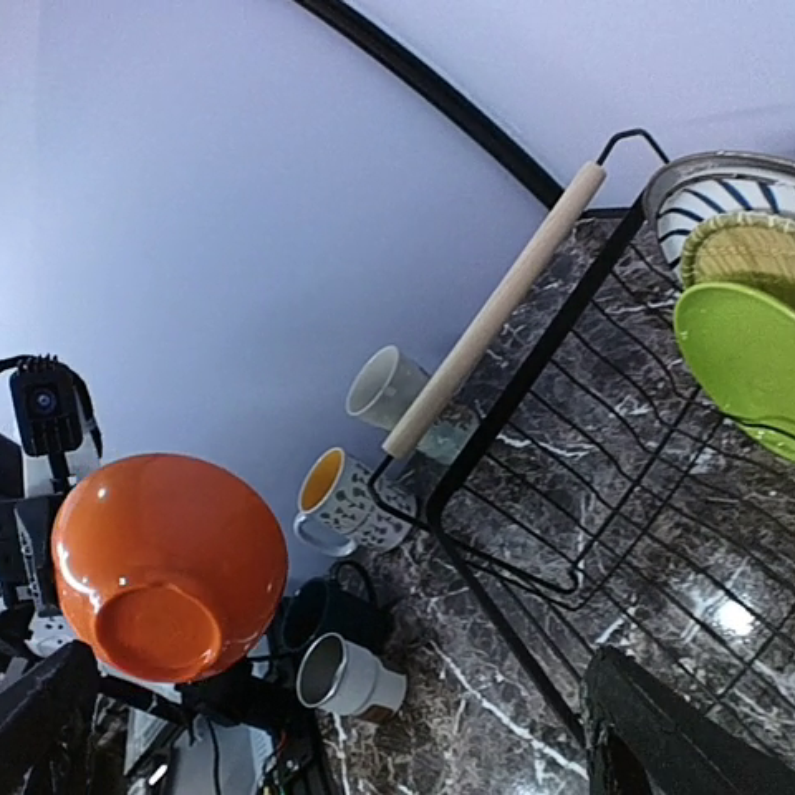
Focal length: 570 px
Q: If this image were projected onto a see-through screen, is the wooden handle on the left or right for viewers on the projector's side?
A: right
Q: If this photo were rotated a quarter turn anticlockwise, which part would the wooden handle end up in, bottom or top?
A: top
